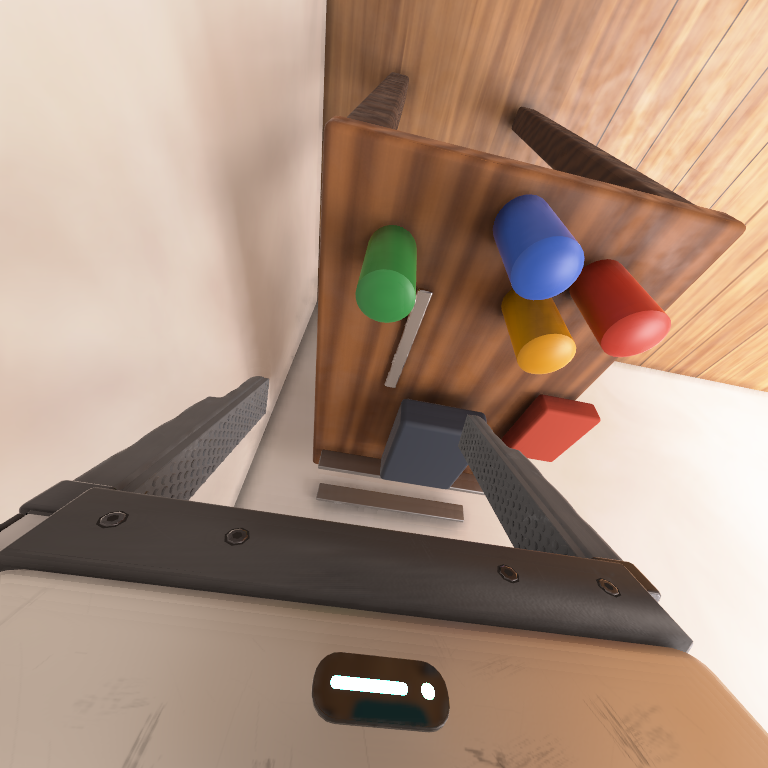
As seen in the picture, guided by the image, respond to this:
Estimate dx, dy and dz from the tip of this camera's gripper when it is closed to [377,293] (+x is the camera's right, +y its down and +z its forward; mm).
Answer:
(5, -95, 58)

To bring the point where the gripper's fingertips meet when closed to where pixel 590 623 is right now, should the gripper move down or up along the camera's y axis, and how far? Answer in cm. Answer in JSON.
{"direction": "down", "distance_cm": 2.7}

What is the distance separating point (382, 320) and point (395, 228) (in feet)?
0.322

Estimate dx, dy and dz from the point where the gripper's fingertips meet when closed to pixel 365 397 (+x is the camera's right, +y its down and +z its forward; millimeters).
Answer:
(-19, 3, 307)

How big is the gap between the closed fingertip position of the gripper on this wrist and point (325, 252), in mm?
216

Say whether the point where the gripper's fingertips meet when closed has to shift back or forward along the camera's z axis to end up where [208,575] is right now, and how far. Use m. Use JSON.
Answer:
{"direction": "back", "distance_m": 0.152}

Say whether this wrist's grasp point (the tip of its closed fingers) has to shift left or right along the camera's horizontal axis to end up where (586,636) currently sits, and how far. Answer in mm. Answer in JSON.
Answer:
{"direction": "right", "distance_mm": 50}

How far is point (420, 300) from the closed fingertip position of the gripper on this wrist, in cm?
20.3

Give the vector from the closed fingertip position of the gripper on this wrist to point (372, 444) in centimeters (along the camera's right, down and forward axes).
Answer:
(-1.2, 9.9, 41.0)

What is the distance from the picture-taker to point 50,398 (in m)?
0.241

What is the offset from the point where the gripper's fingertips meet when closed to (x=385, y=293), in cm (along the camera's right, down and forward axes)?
(1.2, -9.5, 5.7)

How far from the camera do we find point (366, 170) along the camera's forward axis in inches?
11.11

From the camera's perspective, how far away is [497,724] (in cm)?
4.3

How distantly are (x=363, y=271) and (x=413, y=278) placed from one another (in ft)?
0.142

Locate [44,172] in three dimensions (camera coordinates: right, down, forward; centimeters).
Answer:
(-22.4, -13.9, 20.8)

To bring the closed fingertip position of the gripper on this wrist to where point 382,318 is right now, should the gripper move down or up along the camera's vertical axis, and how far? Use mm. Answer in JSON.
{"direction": "up", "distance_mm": 78}

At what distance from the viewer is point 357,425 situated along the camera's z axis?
22.58 inches

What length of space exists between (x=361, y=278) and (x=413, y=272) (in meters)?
0.048

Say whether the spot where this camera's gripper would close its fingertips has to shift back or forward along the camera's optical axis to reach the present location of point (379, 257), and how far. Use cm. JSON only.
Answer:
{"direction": "forward", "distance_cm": 6.2}

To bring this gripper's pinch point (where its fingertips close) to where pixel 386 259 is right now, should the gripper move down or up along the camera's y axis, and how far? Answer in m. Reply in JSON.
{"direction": "up", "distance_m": 0.124}
